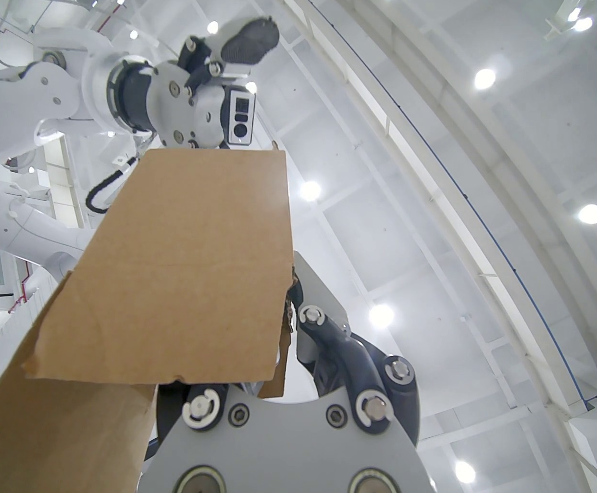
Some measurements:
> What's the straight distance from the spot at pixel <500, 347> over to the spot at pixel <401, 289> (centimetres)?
201.1 centimetres.
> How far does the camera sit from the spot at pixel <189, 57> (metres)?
0.170 metres.
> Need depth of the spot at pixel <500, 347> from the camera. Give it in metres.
4.167 metres.
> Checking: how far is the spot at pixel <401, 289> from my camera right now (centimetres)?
494.7 centimetres.
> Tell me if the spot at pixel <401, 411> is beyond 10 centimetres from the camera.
No.
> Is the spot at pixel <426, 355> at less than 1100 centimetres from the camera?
Yes.
